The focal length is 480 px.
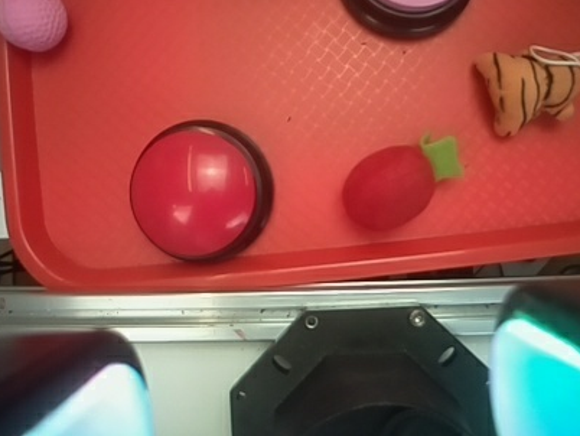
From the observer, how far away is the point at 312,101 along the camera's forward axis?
0.309 meters

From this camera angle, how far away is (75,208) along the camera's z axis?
322mm

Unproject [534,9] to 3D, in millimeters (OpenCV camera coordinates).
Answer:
(165, -141, 298)

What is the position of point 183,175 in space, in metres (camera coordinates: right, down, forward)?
(-0.060, -0.024, 0.274)

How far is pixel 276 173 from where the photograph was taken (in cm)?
31.2

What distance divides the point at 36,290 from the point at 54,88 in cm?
13.5

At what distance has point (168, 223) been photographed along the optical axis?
0.919 ft

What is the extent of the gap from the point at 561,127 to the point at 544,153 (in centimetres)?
2.2

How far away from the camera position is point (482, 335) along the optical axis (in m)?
0.302

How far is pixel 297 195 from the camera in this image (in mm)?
312

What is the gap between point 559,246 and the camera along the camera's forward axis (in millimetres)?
289

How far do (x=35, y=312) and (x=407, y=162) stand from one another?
10.18 inches

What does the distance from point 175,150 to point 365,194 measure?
112mm

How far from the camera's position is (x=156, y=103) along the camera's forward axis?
0.316m

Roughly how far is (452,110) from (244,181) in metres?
0.144

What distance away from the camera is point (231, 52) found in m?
0.312

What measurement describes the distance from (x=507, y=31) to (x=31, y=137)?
0.327 meters

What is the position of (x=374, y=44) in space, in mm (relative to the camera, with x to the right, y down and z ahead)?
(55, -115, 306)
